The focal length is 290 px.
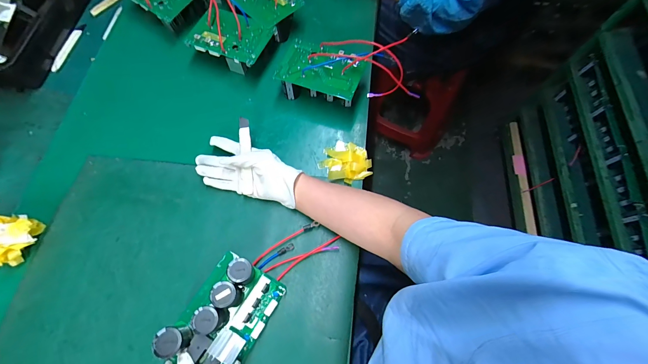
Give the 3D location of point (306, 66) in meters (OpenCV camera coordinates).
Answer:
(-0.034, -0.222, 0.552)

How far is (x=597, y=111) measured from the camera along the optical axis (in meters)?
0.848

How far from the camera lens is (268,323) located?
17.14 inches

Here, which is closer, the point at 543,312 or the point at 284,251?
the point at 543,312

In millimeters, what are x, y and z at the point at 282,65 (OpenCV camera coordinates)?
(-81, -227, 559)

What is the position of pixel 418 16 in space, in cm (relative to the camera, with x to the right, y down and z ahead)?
(22.8, -39.8, 69.0)

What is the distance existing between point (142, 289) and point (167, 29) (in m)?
0.567

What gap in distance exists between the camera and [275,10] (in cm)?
60.3

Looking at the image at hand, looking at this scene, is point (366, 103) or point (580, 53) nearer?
point (366, 103)

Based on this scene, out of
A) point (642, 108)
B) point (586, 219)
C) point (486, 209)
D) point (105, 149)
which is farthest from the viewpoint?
point (486, 209)

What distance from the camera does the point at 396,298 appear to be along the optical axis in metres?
0.341

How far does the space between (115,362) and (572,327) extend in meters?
0.544

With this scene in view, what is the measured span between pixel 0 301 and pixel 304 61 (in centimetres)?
63.9

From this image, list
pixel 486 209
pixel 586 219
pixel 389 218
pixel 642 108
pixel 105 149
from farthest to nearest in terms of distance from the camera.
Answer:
pixel 486 209 > pixel 586 219 > pixel 642 108 > pixel 105 149 > pixel 389 218

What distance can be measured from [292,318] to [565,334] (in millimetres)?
348

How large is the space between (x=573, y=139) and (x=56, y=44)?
4.779 feet

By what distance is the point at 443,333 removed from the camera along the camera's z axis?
0.859 feet

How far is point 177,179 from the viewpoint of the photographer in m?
0.519

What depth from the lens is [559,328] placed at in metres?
0.181

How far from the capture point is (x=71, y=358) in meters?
0.418

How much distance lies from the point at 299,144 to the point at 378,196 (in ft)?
0.650

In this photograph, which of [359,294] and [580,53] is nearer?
[359,294]

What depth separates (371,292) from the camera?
56.7cm
